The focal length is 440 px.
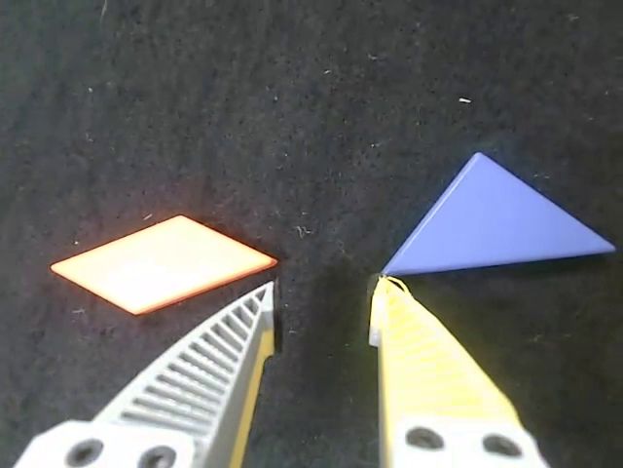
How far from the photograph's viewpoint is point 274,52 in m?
0.16

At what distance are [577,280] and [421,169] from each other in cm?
5.8

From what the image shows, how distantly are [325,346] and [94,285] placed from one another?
86 mm

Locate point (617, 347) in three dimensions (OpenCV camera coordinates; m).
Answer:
(0.095, 0.035, 0.132)

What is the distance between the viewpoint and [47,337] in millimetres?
166

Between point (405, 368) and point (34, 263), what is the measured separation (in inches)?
5.67

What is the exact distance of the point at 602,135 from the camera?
139 millimetres

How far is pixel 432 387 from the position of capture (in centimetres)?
9.1

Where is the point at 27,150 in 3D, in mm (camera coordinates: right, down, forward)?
(-107, -31, 174)

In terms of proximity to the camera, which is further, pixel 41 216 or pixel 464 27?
pixel 41 216

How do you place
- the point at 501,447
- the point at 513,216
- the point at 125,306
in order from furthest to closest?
1. the point at 125,306
2. the point at 513,216
3. the point at 501,447

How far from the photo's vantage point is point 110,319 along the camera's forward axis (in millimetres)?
162

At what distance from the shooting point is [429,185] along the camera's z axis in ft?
0.48

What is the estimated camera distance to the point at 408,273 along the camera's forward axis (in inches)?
5.46

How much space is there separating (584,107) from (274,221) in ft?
0.35

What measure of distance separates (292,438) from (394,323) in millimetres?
62

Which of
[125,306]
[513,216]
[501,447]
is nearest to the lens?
[501,447]

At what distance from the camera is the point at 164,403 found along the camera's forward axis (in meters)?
0.09

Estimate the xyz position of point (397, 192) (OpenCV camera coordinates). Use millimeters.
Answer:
(32, -12, 147)

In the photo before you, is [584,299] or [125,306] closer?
[584,299]

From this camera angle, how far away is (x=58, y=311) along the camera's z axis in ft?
0.54

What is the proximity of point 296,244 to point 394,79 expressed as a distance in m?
0.07

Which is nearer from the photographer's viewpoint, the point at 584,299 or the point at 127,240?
the point at 584,299
